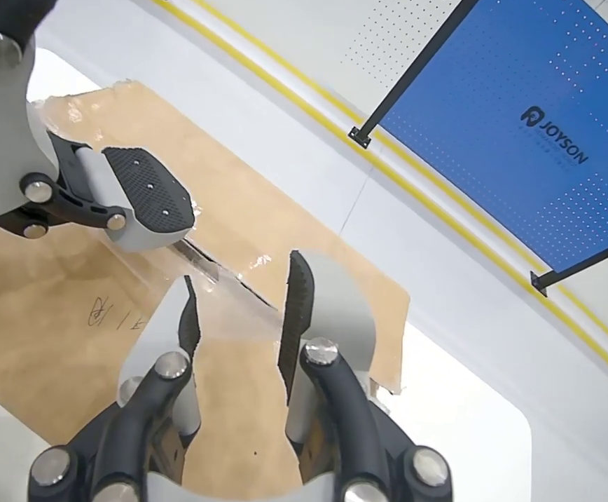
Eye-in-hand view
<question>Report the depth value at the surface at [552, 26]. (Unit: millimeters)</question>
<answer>1551 mm.</answer>
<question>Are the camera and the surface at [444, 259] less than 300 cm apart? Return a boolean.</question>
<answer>True</answer>
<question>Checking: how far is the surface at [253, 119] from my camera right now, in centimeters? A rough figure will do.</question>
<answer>168 cm.</answer>
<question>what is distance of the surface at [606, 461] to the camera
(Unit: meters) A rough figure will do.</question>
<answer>1.72 m.</answer>
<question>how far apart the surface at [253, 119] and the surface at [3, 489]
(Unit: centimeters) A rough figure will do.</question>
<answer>167 cm.</answer>
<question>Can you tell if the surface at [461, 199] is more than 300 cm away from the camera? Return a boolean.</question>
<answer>False</answer>
